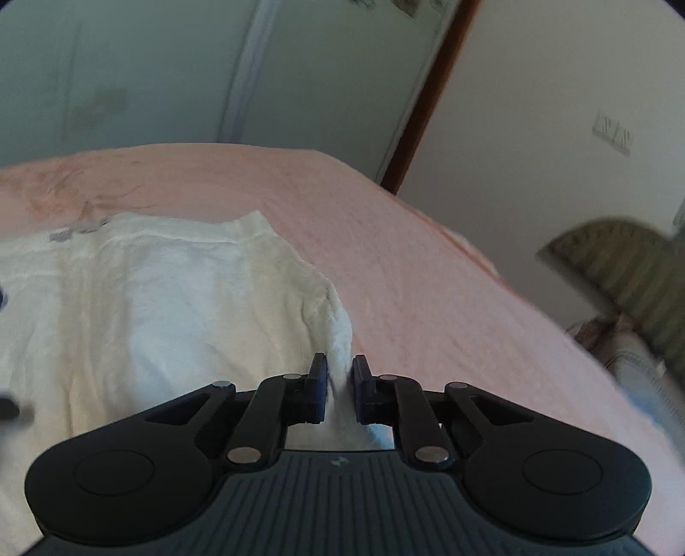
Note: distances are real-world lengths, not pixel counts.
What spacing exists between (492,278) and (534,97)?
1053 millimetres

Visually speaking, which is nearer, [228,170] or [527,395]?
[527,395]

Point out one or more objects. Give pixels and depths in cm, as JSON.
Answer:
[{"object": "pink bed cover", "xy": [407, 257], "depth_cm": 37.0}]

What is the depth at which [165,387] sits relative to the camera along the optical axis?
125 millimetres

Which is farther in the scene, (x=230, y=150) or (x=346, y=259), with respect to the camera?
(x=230, y=150)

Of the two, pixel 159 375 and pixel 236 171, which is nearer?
pixel 159 375

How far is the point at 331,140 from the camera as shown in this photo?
1106 millimetres

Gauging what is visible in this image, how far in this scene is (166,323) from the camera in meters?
0.151

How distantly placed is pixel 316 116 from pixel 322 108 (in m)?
0.037

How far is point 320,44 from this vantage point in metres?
0.782

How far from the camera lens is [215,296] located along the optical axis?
0.169m

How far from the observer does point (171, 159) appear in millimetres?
367

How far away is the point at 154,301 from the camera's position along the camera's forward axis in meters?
0.157

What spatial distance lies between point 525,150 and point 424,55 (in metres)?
0.570

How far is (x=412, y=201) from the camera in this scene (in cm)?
146.4

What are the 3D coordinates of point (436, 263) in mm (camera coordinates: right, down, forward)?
(120, -33, 383)

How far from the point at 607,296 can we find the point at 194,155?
129.0cm

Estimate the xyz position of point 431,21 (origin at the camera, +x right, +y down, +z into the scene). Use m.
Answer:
(0.373, -1.086, 0.917)
